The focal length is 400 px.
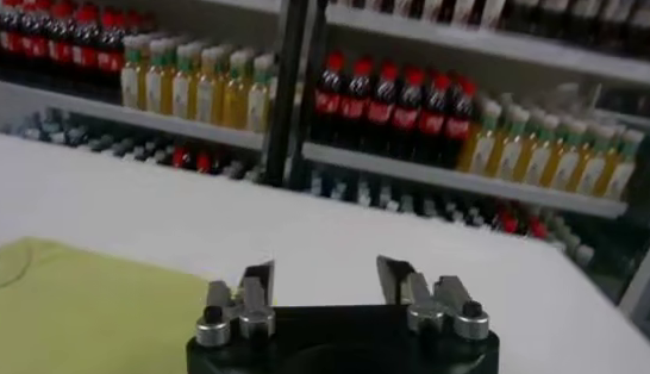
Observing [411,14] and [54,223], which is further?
[411,14]

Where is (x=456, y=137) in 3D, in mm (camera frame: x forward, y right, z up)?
(1055, 350, 132)

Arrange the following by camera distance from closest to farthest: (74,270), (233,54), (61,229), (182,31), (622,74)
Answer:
(74,270) → (61,229) → (622,74) → (233,54) → (182,31)

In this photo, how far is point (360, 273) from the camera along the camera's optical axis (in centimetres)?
43.4

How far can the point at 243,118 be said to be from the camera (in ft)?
3.59

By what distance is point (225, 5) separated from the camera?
1263 mm

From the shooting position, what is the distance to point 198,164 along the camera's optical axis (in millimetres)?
1146

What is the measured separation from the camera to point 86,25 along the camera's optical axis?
1049mm

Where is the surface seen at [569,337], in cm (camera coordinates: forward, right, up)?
(39.8, 24.6, -15.2)

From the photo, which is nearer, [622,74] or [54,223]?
[54,223]

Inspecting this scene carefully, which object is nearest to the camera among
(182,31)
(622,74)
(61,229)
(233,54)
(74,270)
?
(74,270)

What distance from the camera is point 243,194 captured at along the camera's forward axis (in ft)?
1.83

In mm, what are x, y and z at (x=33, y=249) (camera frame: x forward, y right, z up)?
(369, -277, -59)

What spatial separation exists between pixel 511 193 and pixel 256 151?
77.1cm

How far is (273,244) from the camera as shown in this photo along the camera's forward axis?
0.46 metres

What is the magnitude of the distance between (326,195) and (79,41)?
809mm

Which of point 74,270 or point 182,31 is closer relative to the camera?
point 74,270

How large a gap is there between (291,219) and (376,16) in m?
0.65

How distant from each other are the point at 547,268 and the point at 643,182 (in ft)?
2.40

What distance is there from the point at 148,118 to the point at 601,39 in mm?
1185

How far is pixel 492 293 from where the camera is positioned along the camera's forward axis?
445mm

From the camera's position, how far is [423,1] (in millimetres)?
981

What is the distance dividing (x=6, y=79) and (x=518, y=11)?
1.39 m
